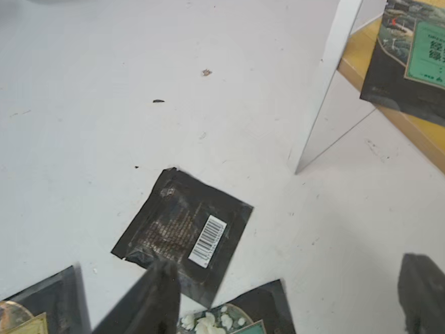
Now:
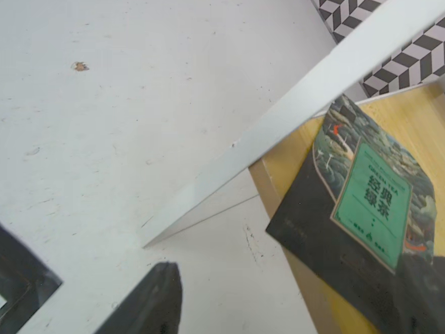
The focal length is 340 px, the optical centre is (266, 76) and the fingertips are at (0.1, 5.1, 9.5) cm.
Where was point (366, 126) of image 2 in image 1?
[420, 10]
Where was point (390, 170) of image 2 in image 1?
out of view
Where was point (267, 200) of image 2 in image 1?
[354, 81]
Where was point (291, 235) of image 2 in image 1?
[379, 95]
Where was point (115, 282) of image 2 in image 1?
[285, 199]
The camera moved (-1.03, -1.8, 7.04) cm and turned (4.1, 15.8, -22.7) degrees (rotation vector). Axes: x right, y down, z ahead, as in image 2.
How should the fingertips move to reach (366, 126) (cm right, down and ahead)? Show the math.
Match in image 1: (420, 10)
Lens distortion: small, but non-square pixels can throw off triangulation
Depth by eye: about 17.7 cm
Right of the camera: about 5.2 cm
Down from the camera: about 2.4 cm
Offset = (right, down, depth) - fingertips = (5.2, 2.4, 17.7) - (0.1, 5.1, 9.5) = (5.1, -2.7, 8.2) cm
Between the fingers? no
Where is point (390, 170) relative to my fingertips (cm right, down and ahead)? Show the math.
Match in image 1: out of view, so can't triangulate
Depth by eye: about 16.6 cm
Right of the camera: about 6.0 cm
Down from the camera: about 4.3 cm
Offset = (right, down, depth) - fingertips = (6.0, 4.3, 16.6) - (0.1, 5.1, 9.5) = (5.9, -0.8, 7.1) cm
Between the fingers? no
